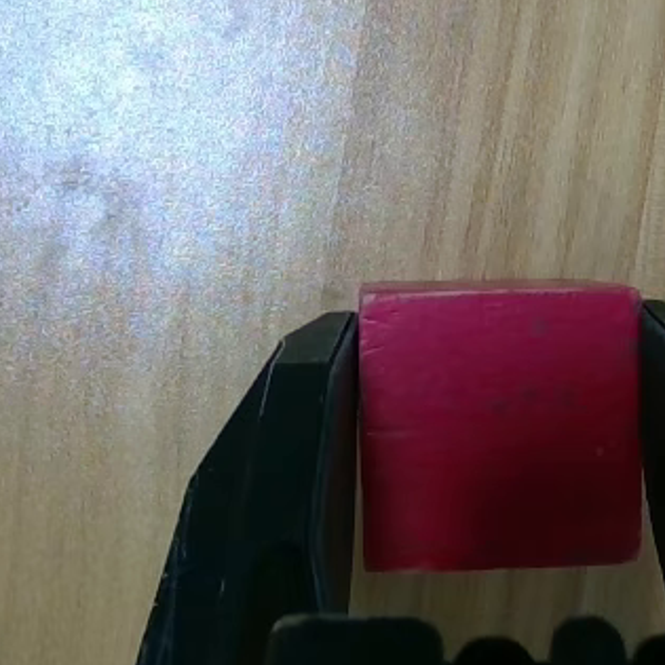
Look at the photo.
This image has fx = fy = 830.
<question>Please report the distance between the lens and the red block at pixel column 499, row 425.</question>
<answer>Its depth is about 113 mm.</answer>
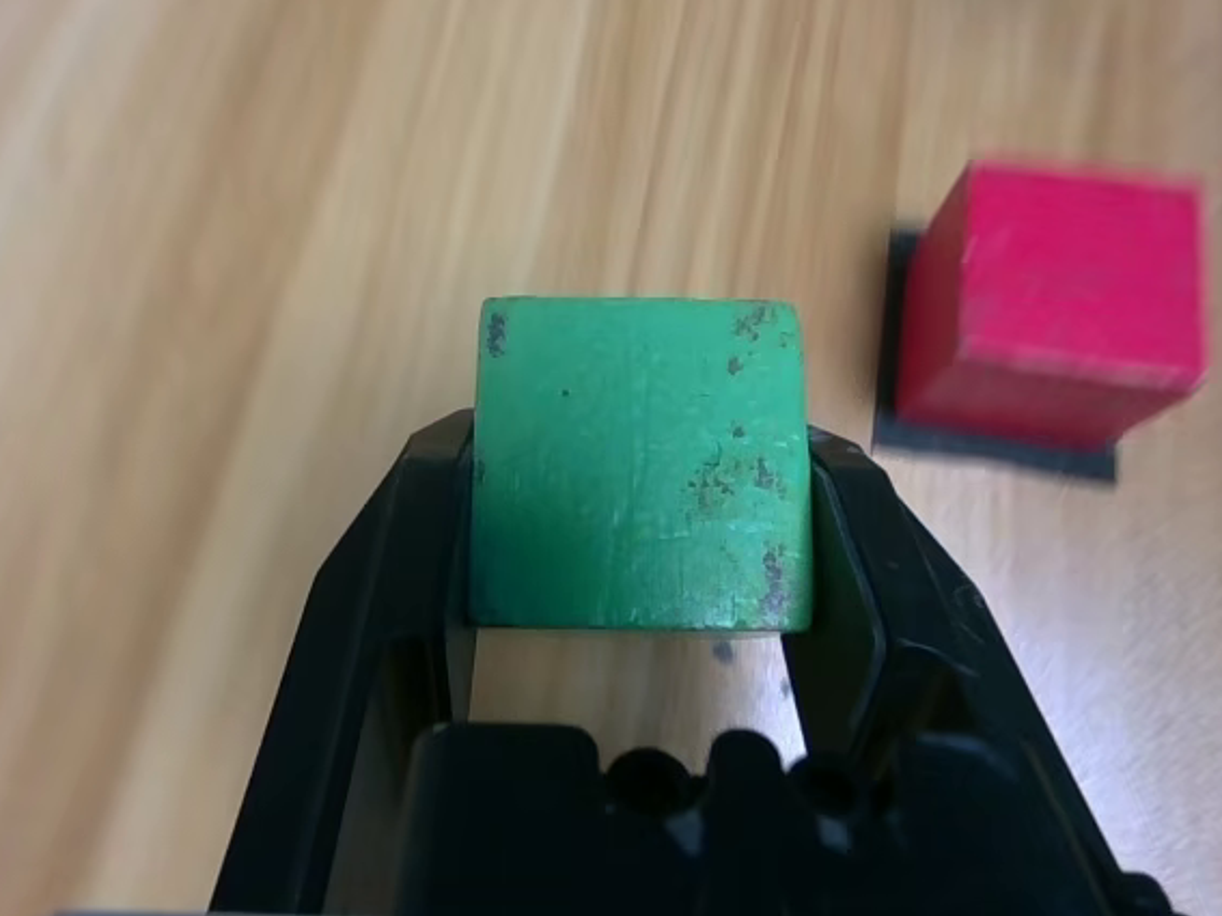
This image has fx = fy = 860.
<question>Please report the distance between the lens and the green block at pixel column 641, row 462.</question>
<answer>Its depth is about 100 mm.</answer>
